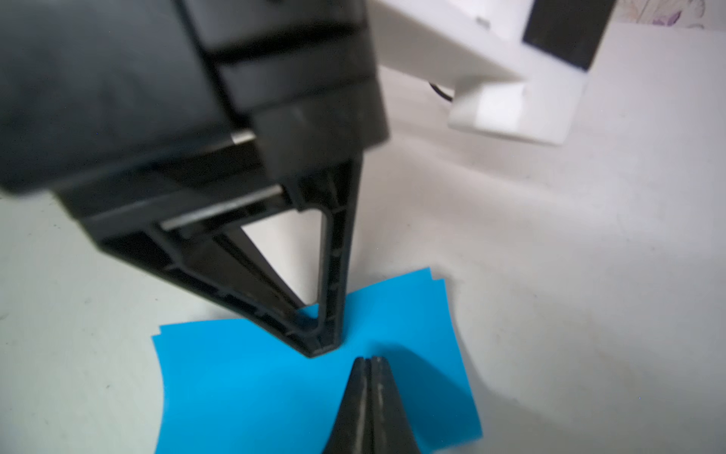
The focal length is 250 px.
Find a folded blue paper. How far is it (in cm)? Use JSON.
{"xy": [255, 385], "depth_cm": 10.5}
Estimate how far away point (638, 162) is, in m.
0.15
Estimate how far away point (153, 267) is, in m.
0.06
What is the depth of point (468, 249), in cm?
12.8
